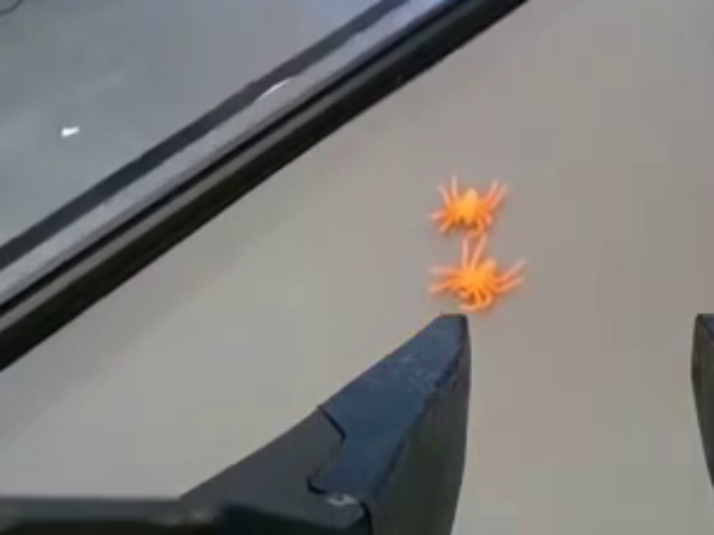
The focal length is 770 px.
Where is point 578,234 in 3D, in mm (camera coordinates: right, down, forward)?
(85, -12, 285)

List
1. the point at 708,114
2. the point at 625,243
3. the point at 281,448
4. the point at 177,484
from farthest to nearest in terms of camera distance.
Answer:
the point at 708,114, the point at 625,243, the point at 177,484, the point at 281,448

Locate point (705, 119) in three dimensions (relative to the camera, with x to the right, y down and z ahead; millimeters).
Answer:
(152, -65, 311)

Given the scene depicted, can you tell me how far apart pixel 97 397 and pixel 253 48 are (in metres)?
1.872

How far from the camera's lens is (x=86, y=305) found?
0.315 m

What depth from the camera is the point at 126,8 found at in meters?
2.333

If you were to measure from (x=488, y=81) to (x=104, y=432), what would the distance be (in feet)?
0.723

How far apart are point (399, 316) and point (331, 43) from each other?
179.2cm

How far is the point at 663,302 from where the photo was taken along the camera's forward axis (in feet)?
0.839

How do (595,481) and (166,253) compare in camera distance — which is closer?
(595,481)

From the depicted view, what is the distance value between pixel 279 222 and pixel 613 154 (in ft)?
0.468

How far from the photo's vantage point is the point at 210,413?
0.268m

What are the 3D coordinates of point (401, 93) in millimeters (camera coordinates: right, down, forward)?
(22, -84, 365)

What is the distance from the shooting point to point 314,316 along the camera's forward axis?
0.286 meters

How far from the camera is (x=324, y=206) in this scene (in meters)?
0.324

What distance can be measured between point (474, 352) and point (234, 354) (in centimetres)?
8.5

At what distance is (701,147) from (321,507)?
0.290m

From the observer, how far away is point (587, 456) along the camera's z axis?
0.745ft

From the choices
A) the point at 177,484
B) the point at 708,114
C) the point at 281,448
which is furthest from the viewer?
the point at 708,114

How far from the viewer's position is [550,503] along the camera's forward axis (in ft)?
0.722

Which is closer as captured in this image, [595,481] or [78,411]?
[595,481]

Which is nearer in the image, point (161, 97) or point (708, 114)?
point (708, 114)

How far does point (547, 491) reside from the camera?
0.223m
